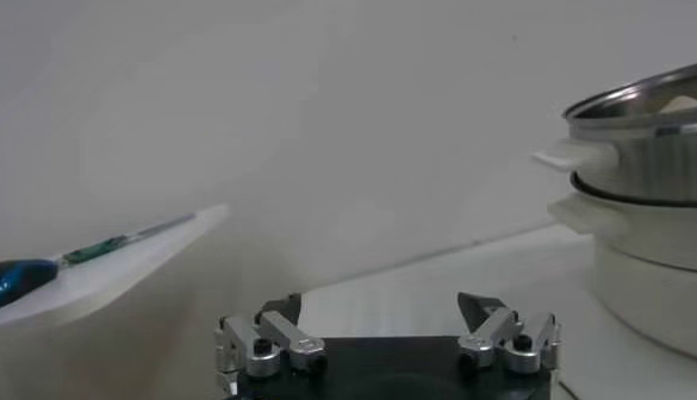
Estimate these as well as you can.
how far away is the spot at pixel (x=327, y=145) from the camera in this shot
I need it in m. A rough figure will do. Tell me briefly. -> That's 0.66 m.
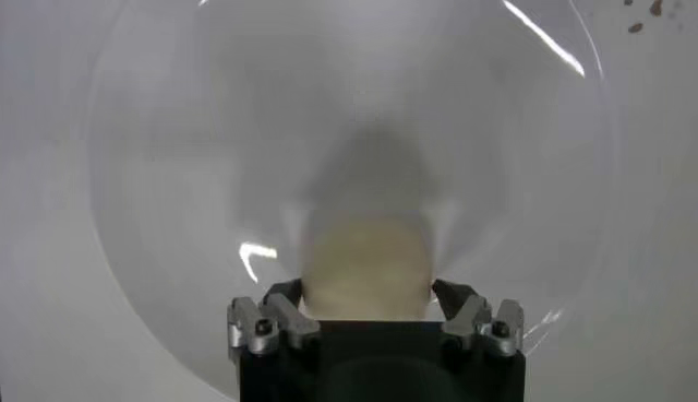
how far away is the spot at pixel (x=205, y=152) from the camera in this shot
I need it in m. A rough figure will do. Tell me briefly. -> That's 0.23 m.
